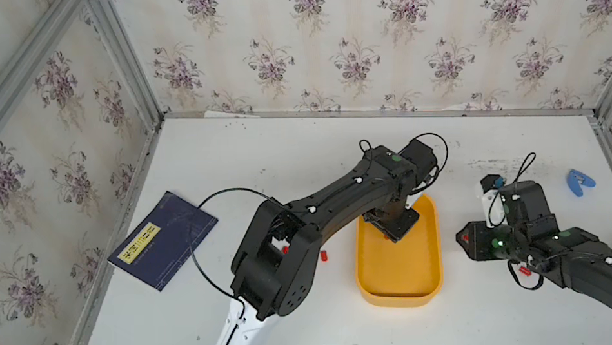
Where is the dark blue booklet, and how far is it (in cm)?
(154, 251), 95.9 cm
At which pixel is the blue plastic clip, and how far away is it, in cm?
(574, 177), 108.5 cm
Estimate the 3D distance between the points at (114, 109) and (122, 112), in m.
0.030
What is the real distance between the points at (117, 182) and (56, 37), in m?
0.378
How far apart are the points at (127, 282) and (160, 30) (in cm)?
55.3
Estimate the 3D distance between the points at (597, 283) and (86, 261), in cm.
94.7
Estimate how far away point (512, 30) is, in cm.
110.4
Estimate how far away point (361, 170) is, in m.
0.699
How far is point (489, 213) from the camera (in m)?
0.784
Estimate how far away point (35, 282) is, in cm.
82.9
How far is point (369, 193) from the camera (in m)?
0.670
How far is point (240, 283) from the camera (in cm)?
60.4
